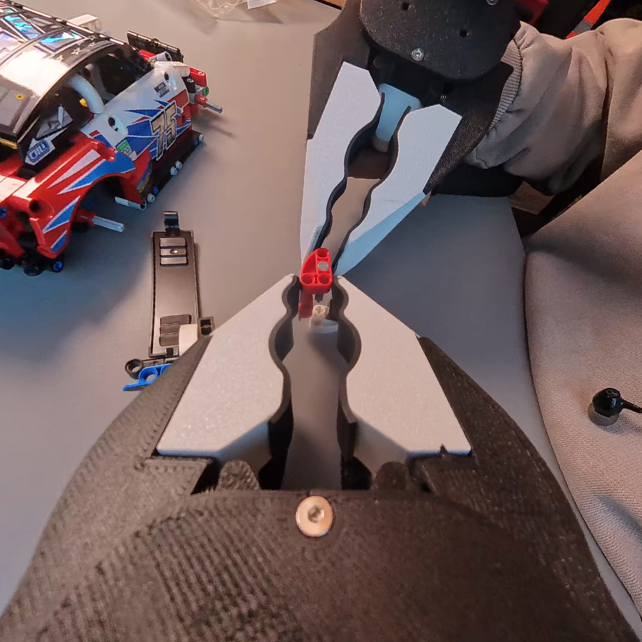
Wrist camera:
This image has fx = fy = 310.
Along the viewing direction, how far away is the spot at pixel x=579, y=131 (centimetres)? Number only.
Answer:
24.8
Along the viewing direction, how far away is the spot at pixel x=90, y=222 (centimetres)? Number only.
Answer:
16.5
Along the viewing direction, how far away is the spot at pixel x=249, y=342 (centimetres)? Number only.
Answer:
9.3
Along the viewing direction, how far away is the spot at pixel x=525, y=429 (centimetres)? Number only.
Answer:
18.9
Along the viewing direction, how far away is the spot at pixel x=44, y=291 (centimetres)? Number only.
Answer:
15.7
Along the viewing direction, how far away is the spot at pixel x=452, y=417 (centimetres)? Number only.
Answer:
7.3
